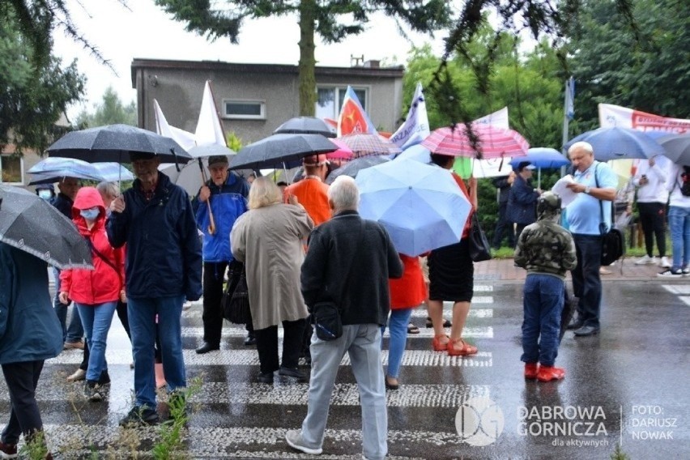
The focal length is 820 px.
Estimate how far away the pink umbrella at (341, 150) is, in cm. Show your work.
Opposite edges: (326, 154), (353, 154)
Physical span ≈ 37.1 cm
Apparent span = 353 − 326 = 27 px
Distance from the camera = focal length × physical span / apparent span = 820 × 37.1 / 27 = 1126.7 cm
